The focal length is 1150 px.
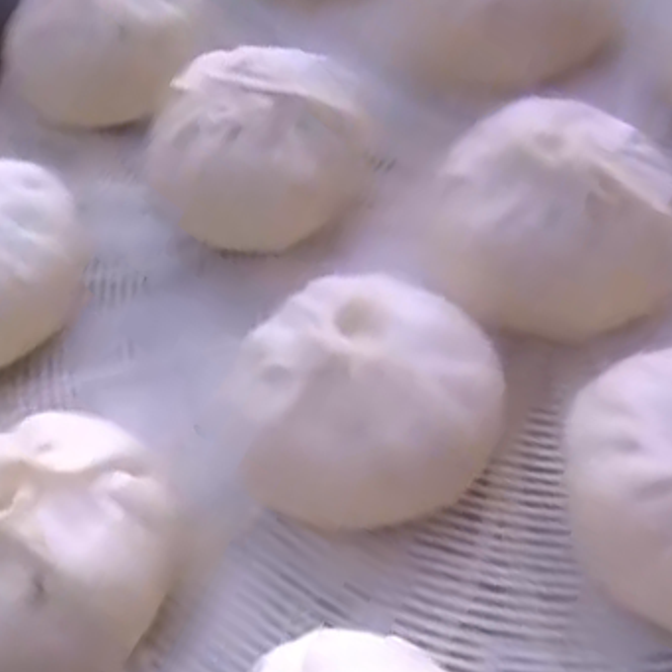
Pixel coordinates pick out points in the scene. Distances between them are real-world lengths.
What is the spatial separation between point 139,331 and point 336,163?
3.29 inches

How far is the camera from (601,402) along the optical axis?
0.290 m

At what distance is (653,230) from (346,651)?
0.144 meters

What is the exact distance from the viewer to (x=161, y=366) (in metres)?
0.360

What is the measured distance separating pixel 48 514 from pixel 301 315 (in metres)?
0.084

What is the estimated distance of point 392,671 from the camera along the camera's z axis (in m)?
0.262

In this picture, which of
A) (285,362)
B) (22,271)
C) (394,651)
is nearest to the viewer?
(394,651)

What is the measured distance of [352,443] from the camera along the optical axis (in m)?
0.294

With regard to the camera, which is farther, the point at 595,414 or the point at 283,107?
the point at 283,107

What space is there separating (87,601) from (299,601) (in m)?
0.056

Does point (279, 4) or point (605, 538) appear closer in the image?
point (605, 538)

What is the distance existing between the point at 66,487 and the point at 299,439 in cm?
6.0

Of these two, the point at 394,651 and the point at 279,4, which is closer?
the point at 394,651

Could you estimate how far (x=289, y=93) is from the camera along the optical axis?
35.4 centimetres

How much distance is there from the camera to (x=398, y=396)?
29.6 centimetres

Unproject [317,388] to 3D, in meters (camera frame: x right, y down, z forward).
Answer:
(-0.005, 0.013, 0.297)

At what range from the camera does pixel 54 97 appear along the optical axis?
416 mm

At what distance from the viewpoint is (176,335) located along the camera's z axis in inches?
14.41

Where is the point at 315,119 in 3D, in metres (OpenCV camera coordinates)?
(-0.006, -0.067, 0.354)

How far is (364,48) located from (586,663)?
23.6 centimetres

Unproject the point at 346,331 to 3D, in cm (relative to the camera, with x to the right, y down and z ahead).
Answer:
(0.3, -0.1, 30.5)

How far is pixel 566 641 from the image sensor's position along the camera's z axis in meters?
0.296

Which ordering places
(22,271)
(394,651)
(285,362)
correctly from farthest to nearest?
(22,271)
(285,362)
(394,651)
